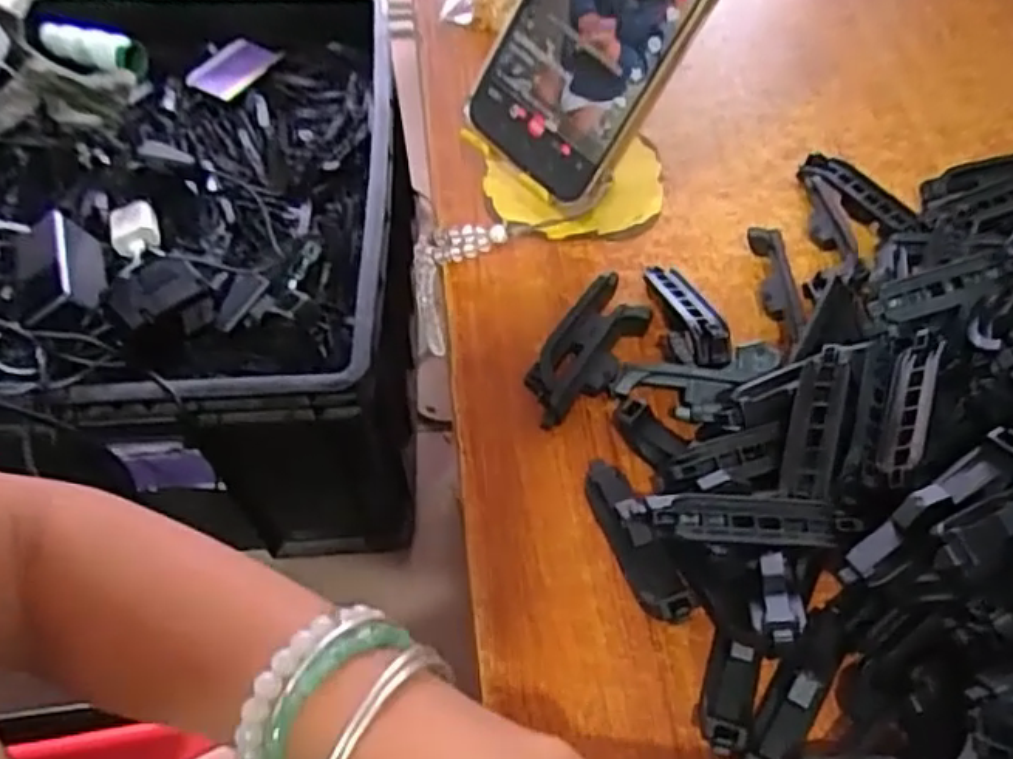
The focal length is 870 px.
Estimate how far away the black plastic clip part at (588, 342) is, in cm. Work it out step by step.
Edge pixels: (638, 303), (545, 428)
Actual span ≈ 6.8 cm
Apparent span = √((638 - 545)² + (428 - 303)²) = 156 px
Distance = focal length × actual span / apparent span = 870 × 6.8 / 156 = 37.9 cm
